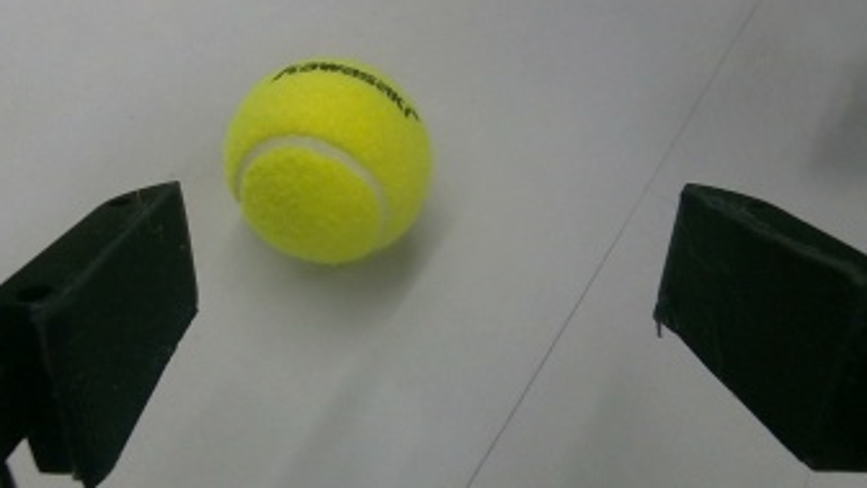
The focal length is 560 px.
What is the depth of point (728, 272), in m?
0.083
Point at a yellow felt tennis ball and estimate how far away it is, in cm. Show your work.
Location: (326, 140)
Edge pixels: (284, 68), (374, 249)
Size in pixels = sqrt((374 - 284)^2 + (249 - 68)^2) = 202 px
Real size ≈ 6.0 cm
Depth = focal length * real size / size in pixels = 560 * 6.0 / 202 = 16.6 cm
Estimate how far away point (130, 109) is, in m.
0.229
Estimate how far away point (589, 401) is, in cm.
19.1
